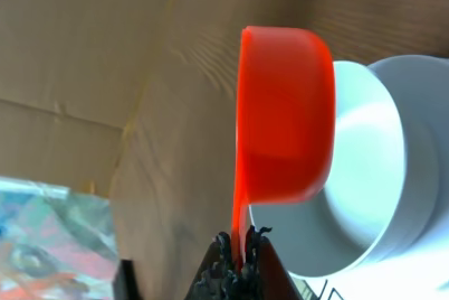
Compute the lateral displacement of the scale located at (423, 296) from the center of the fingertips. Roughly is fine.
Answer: 10 cm to the right.
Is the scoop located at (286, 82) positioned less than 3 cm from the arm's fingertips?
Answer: No
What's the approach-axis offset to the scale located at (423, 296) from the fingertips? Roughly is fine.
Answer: 7 cm along the approach axis.
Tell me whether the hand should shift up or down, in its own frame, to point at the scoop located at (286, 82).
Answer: It's up.
